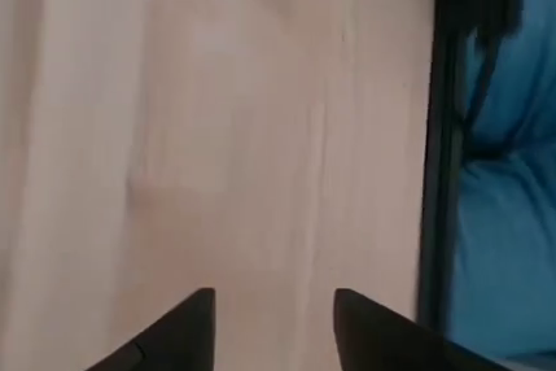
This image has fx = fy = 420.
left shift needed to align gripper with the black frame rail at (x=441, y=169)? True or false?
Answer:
False.
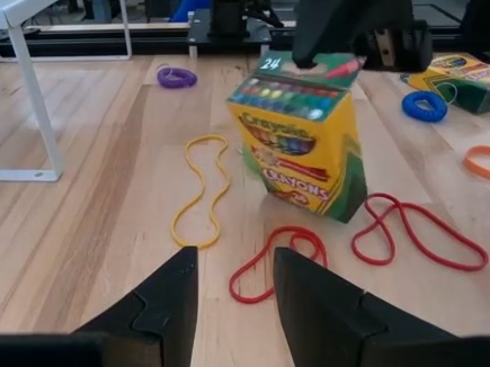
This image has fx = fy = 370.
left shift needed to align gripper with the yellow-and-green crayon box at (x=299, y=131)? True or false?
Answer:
False.
